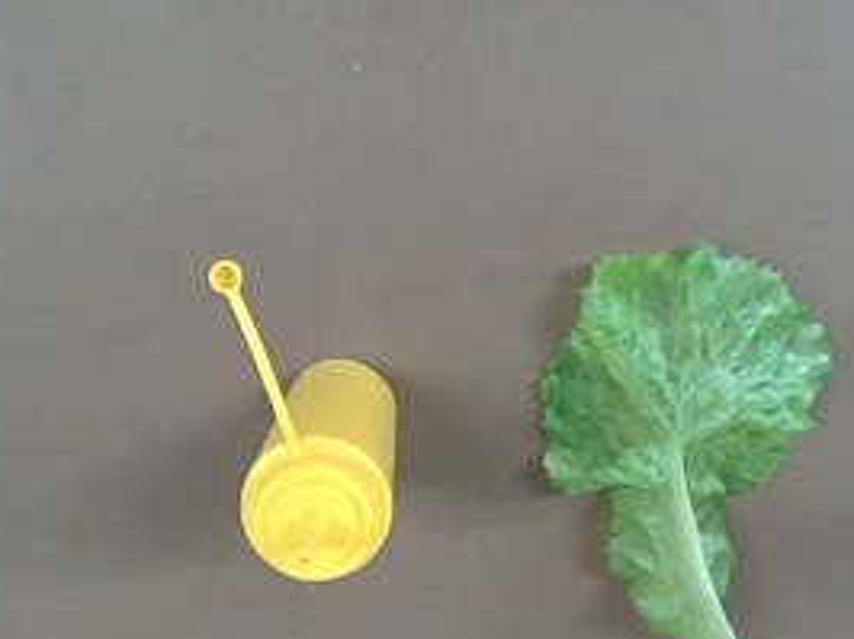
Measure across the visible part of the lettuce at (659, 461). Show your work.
Actual size ≈ 14.1 cm
Edge pixels: (623, 578), (725, 250)
Size in pixels = √((725 - 623)² + (578 - 250)²) = 343 px
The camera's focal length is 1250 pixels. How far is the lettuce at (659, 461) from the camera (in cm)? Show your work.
Depth = focal length × actual size / size in pixels = 1250 × 14.1 / 343 = 51.4 cm
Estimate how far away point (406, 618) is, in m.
0.549
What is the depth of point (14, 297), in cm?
51.1
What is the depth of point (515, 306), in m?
0.515
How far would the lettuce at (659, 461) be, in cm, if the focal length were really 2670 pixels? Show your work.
Depth = focal length × actual size / size in pixels = 2670 × 14.1 / 343 = 109.8 cm
